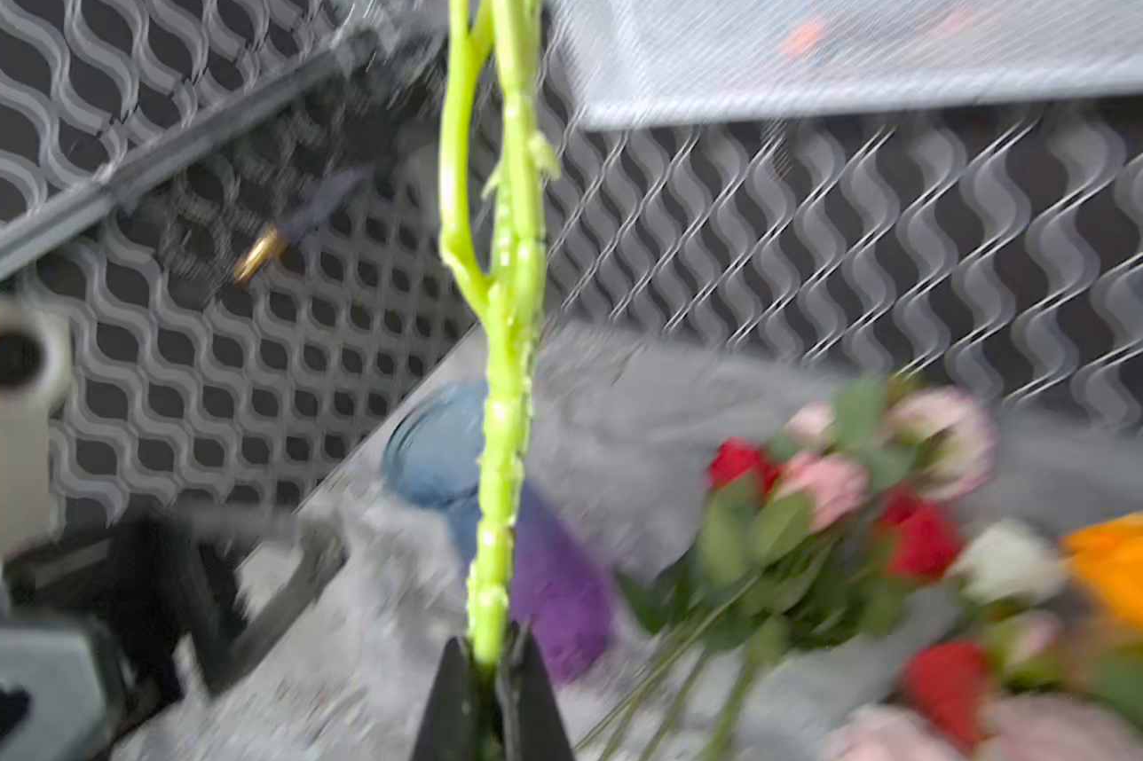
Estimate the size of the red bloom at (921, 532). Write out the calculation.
Physical span ~ 5.2 cm
Edges: (903, 577), (934, 503)
Span in pixels = sqrt((934 - 903)**2 + (577 - 503)**2) = 80 px
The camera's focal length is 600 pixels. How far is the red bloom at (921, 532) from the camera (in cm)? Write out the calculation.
Distance from the camera = focal length * physical span / span in pixels = 600 * 5.2 / 80 = 39.0 cm
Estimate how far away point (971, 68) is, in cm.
29.5
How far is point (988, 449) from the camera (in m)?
0.427
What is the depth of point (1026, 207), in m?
0.434
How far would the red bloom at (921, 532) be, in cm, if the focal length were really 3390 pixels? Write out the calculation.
Distance from the camera = focal length * physical span / span in pixels = 3390 * 5.2 / 80 = 220.3 cm
